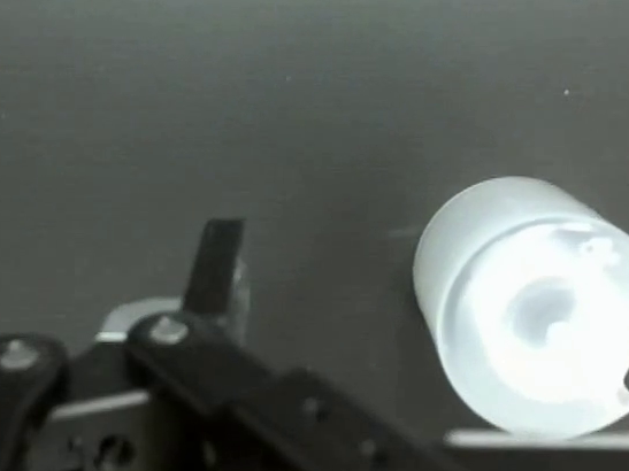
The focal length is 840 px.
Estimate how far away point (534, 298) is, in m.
0.21
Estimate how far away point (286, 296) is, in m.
0.26
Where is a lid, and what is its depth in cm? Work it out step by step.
Location: (503, 246)
Opposite edges: (422, 235), (626, 374)
Apparent size = sqrt((626 - 422)**2 + (374 - 235)**2) = 247 px
Physical size ~ 6.7 cm
Distance = focal length * physical size / apparent size = 840 * 6.7 / 247 = 22.8 cm
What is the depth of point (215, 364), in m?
0.11
